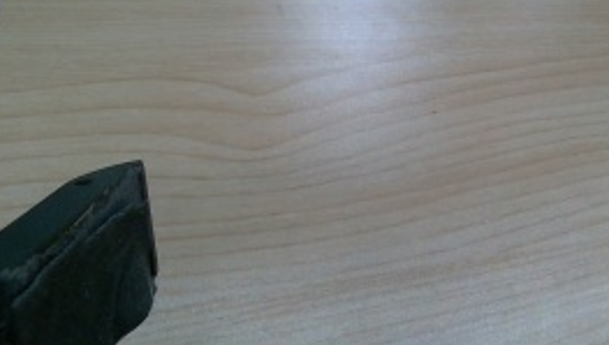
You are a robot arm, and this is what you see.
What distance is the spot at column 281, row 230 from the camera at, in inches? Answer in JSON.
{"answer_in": 5.4}

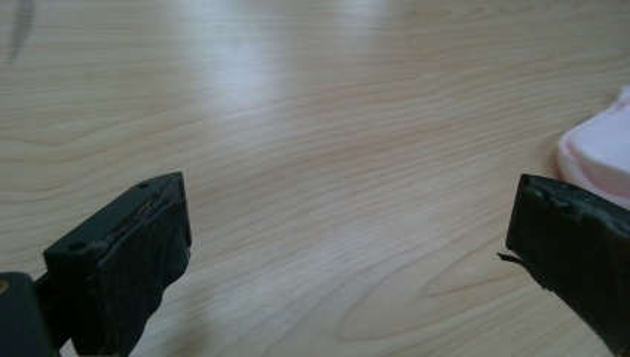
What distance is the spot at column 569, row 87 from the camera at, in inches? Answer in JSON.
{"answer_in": 10.4}

